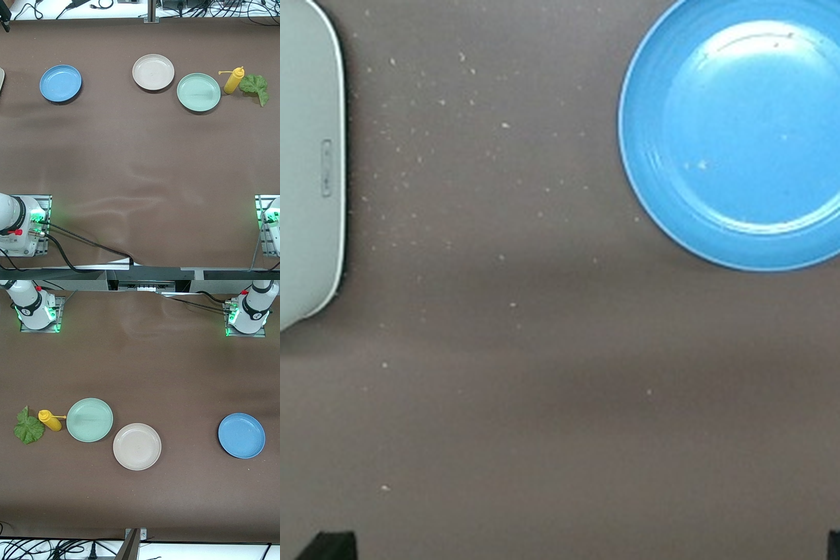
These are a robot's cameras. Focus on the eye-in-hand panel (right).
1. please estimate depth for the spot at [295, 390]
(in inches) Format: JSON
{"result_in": 24.7}
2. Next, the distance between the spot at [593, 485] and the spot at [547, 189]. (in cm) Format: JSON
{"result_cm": 23.0}
